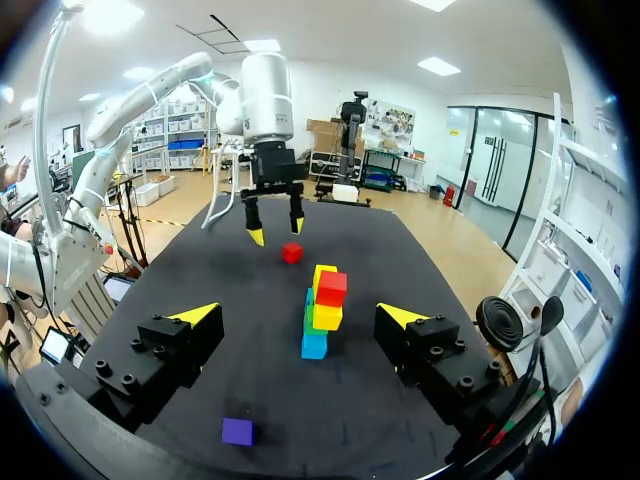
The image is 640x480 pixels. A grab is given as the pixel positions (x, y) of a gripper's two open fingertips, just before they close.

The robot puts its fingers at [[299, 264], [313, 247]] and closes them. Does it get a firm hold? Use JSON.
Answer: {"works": false, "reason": "slips"}

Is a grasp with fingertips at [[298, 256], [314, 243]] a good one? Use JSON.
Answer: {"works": false, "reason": "finger_hits_object"}

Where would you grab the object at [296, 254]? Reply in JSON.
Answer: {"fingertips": [[277, 254], [306, 256]]}

